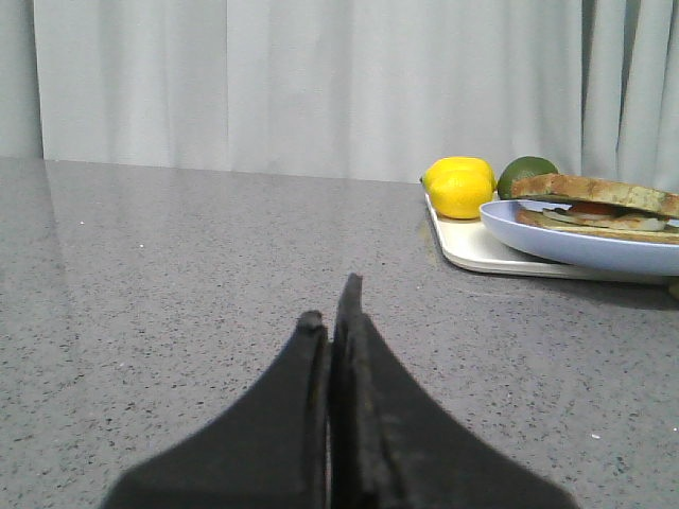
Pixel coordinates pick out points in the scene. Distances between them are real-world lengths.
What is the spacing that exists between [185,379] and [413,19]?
1.981 feet

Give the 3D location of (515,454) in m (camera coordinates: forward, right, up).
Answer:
(0.243, 0.081, -0.104)

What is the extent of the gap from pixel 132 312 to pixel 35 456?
136mm

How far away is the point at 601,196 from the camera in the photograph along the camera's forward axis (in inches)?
17.71

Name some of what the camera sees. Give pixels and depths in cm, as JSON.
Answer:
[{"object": "lemon", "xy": [458, 188], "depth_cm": 57.5}]

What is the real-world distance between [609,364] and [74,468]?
0.296 metres

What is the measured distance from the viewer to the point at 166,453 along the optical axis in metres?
0.063

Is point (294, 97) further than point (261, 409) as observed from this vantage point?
Yes

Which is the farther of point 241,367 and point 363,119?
point 363,119

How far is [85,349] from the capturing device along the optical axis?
316 millimetres

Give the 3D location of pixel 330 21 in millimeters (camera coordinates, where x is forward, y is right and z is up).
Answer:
(729, -14, 292)

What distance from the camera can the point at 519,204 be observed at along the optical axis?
556 millimetres

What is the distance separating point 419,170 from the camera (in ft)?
2.583

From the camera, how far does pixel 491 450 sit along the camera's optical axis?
69 mm

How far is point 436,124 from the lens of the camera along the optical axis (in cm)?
76.4

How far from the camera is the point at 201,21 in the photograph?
0.733 metres

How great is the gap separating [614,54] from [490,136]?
0.191 m
